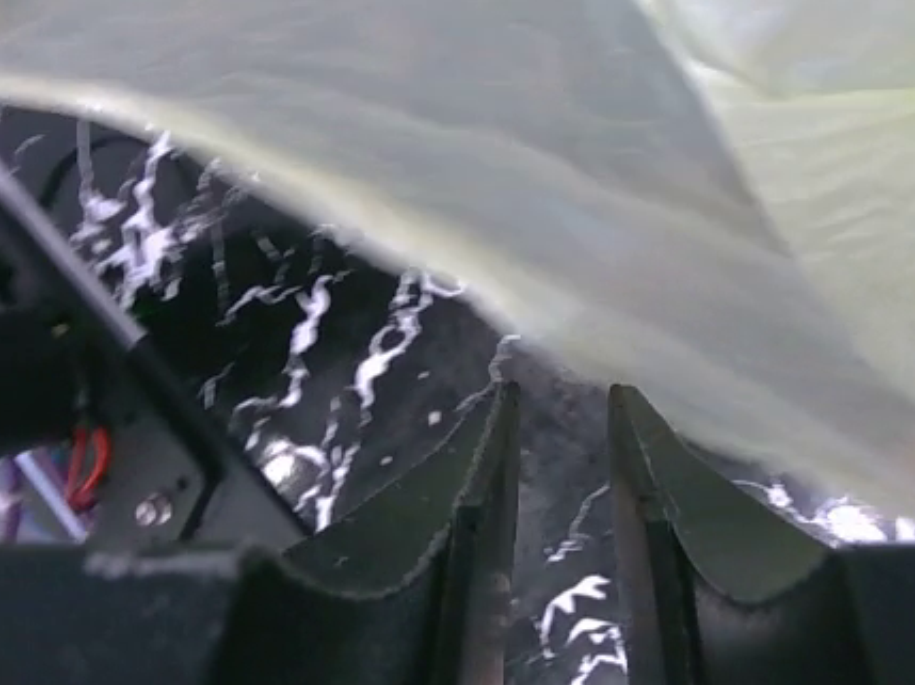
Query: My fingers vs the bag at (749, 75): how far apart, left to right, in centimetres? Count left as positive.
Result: -4.9
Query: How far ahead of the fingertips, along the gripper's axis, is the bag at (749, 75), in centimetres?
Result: 10.3
